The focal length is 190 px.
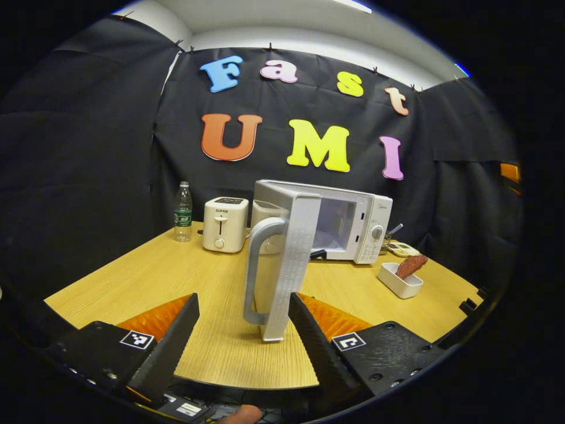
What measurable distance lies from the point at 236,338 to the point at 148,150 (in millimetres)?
972

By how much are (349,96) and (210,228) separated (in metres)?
1.124

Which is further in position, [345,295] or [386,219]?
[386,219]

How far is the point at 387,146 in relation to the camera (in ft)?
2.990

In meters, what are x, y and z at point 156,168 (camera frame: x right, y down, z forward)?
(-0.623, -0.257, 0.774)

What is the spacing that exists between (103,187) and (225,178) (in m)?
0.578

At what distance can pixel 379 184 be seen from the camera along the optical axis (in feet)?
3.075

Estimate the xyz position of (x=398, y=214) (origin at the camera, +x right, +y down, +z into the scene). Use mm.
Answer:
(696, 10, 967)

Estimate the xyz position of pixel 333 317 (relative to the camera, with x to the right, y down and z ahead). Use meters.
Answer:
(0.037, 0.078, 0.104)

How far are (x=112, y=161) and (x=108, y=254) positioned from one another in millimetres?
482

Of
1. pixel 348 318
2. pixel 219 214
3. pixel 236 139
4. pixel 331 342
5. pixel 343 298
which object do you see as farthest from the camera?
pixel 236 139

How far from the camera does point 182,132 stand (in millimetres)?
771

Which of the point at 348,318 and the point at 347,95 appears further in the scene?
the point at 347,95

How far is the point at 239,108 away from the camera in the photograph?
2.696 feet

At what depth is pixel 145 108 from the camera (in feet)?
2.007

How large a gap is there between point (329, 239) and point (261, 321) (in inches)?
16.47

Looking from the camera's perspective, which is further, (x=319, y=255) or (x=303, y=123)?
(x=303, y=123)

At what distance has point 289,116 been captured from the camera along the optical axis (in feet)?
2.844

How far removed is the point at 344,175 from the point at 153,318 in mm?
978

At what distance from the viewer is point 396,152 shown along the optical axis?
0.919 meters

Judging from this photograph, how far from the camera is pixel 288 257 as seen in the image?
0.590ft

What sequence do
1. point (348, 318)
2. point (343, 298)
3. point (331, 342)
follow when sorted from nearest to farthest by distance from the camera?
point (331, 342) < point (348, 318) < point (343, 298)

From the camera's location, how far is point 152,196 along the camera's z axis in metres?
0.795
